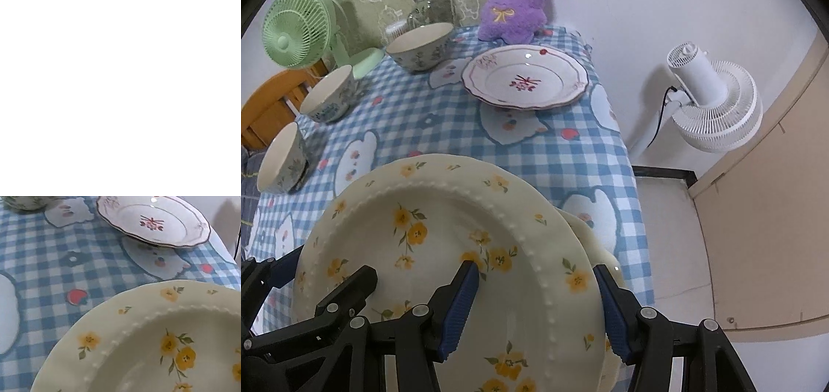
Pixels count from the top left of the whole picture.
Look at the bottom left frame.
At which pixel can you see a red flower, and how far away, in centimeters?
[151,223], 35.9 centimeters

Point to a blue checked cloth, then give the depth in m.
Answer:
[20, 264], 0.277 m

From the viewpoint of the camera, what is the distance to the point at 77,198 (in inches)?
15.56

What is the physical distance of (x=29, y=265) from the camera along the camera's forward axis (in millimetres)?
276

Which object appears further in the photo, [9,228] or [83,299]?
[9,228]

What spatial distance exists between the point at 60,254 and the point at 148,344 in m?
0.210

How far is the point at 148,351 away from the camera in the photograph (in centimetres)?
12.6

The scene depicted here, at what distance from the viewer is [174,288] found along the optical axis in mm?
142

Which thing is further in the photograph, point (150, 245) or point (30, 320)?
point (150, 245)

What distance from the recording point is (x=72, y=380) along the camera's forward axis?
0.322ft

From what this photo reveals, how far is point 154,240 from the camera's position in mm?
284

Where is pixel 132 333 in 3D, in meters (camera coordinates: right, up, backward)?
(0.006, -0.021, -0.118)

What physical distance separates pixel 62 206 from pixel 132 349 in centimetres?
33.6

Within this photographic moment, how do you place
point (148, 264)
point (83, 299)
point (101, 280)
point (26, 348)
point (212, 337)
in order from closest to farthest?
point (212, 337)
point (26, 348)
point (83, 299)
point (101, 280)
point (148, 264)

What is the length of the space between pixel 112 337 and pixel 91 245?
0.720ft

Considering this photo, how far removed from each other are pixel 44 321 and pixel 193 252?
0.241 metres

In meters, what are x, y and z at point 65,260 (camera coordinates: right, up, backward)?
(-0.069, 0.045, -0.287)

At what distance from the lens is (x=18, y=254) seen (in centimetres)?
28.9

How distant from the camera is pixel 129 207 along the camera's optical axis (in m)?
0.379
